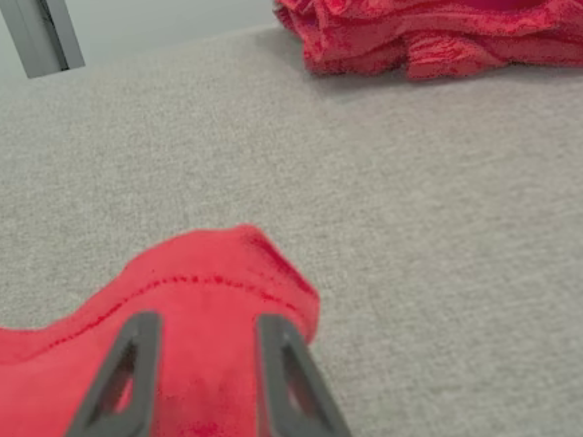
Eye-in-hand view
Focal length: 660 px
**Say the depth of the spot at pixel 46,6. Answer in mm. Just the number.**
651

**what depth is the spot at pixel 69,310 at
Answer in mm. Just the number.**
198

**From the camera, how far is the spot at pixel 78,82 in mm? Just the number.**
368

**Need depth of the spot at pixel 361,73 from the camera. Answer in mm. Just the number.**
304

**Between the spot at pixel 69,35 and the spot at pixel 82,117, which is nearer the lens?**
spot at pixel 82,117

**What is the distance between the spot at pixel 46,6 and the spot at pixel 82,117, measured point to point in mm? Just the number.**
396

